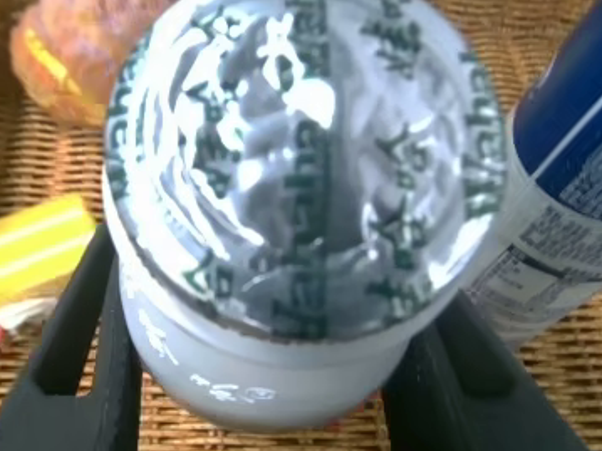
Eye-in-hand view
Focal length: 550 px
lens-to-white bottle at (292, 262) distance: 7.0 cm
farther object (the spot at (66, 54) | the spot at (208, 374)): the spot at (66, 54)
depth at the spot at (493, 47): 32.4 cm
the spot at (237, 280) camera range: 6.9 cm
